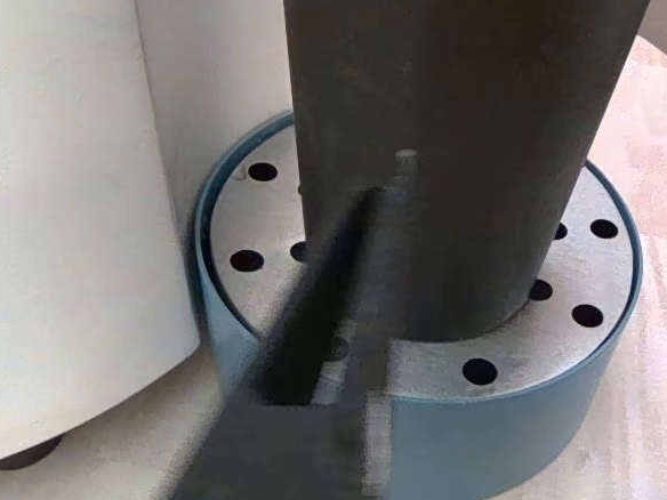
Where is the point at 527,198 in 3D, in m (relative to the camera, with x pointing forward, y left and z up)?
(0.156, -0.042, 0.011)

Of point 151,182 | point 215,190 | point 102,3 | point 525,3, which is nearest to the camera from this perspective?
point 525,3

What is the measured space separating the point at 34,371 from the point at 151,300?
0.03 meters

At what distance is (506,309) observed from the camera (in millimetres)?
190

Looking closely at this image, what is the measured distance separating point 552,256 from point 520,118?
0.09m

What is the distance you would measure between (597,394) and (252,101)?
0.14m

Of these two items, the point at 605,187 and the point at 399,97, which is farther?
the point at 605,187

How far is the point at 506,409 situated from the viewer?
18.4 cm

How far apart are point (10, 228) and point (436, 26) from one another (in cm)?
10.1

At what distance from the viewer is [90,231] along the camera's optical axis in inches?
7.12

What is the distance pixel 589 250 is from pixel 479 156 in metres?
0.09

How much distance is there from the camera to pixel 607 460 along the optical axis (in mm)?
216

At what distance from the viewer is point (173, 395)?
245mm

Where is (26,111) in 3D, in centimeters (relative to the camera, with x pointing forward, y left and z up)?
(15.5, 5.7, 2.7)

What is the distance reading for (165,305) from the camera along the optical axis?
21.0 centimetres

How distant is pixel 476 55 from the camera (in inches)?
4.91

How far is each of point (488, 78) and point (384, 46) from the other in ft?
0.06

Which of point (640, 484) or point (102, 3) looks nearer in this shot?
point (102, 3)

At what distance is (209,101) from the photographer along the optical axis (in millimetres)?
204

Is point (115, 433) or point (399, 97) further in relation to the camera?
point (115, 433)

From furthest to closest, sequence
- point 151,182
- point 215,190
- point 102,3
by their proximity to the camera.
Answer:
point 215,190 → point 151,182 → point 102,3

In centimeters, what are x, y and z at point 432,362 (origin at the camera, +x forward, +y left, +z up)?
(18.8, -2.6, -2.8)

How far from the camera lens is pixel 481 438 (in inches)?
7.48
